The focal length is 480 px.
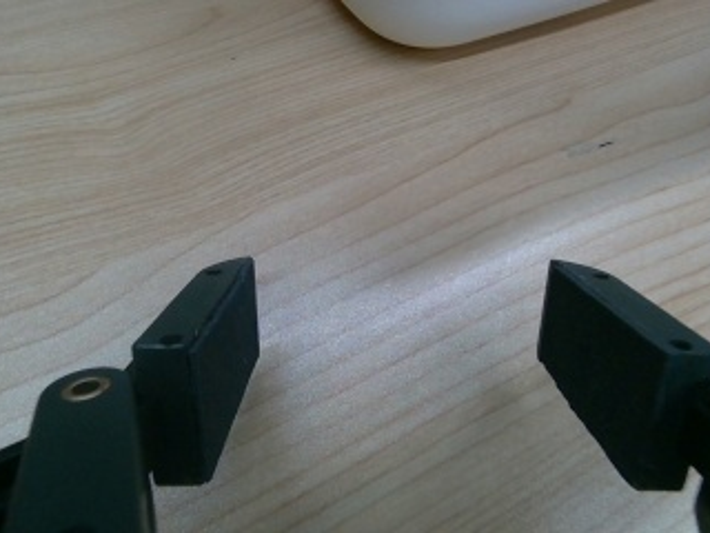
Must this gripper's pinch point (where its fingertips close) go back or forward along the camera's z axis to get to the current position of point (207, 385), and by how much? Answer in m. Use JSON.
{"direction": "back", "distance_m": 0.042}

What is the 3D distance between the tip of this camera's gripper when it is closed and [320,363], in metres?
0.02

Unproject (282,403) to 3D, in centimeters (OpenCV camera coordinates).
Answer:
(-1.6, 3.1, 10.7)

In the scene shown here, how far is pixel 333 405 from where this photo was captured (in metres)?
0.11

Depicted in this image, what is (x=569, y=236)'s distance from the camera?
0.444 ft

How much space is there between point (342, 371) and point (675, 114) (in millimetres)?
146

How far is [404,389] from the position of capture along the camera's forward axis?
0.363ft

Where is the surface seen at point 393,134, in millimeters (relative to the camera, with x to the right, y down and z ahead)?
(12, -42, 151)

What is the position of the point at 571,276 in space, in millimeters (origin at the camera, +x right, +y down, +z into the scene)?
(39, 2, 88)

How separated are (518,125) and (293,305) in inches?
3.75

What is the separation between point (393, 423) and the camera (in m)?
0.11

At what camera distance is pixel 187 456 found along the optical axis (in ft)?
0.23

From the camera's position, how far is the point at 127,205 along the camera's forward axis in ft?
0.43

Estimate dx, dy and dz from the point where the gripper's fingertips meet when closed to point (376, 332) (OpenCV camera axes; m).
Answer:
(-0.005, 0.009, 0.005)

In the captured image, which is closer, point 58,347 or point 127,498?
point 127,498

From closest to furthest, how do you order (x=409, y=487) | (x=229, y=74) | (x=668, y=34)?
(x=409, y=487) → (x=229, y=74) → (x=668, y=34)

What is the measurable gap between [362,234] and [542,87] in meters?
0.09

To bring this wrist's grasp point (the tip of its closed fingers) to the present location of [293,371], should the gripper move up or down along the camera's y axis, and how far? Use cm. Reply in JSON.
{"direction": "down", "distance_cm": 1.8}

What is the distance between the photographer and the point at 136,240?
0.13 metres

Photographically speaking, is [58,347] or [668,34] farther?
[668,34]

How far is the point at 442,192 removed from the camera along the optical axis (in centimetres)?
14.1

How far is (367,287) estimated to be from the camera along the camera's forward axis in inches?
4.86

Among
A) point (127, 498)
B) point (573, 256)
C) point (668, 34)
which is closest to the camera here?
point (127, 498)

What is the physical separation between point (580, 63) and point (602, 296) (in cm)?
13.0

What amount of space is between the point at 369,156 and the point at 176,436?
10.1cm

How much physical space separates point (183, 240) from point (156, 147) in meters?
0.04

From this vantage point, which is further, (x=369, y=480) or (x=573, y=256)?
(x=573, y=256)
